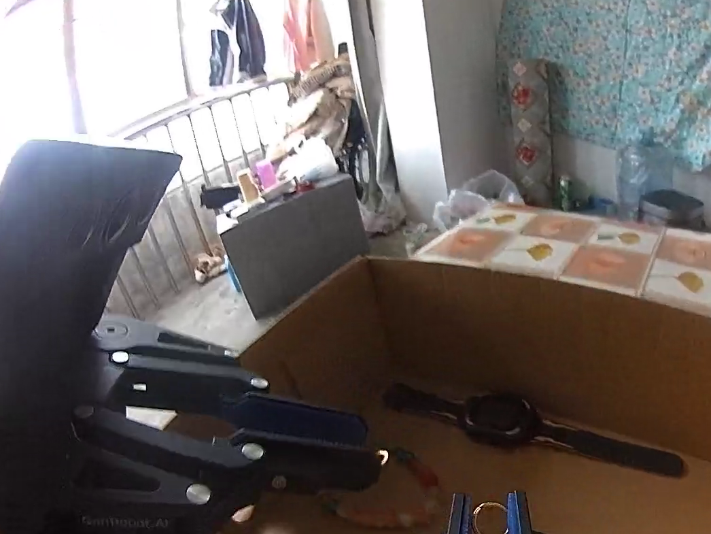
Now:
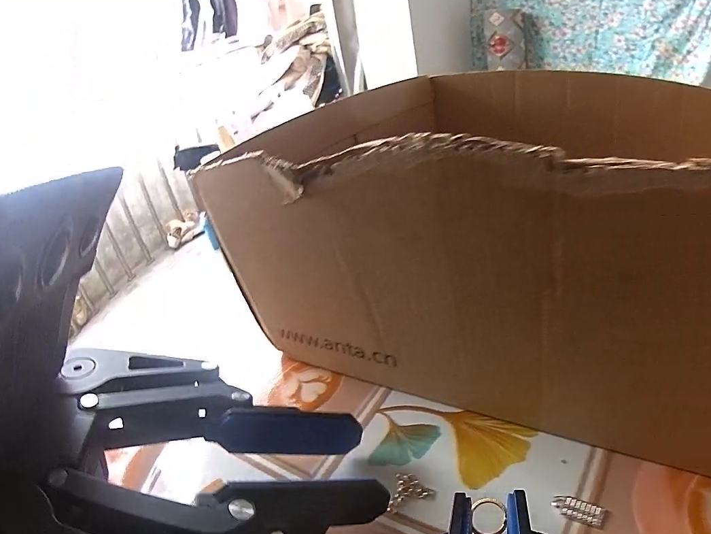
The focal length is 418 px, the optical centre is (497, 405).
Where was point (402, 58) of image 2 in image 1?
[424, 110]
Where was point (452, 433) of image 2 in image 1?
out of view
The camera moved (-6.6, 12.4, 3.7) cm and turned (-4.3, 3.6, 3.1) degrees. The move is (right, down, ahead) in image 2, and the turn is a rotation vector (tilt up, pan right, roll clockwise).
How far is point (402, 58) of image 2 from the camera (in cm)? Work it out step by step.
Match in image 1: (424, 110)
Lens distortion: too large to triangulate
Depth by eye ≈ 124.6 cm
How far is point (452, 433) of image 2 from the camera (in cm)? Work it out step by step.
Match in image 1: out of view, so can't triangulate
Depth by eye ≈ 16.7 cm
